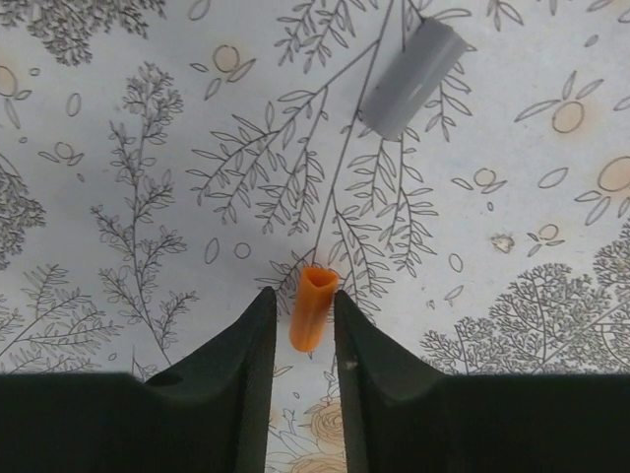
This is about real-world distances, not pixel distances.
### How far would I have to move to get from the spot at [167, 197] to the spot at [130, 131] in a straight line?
2.4 cm

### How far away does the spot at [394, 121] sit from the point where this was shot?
11.7 cm

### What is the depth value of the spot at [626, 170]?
12.2 cm

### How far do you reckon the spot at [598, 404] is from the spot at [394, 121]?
9.6 cm

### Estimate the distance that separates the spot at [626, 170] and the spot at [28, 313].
22.2 cm

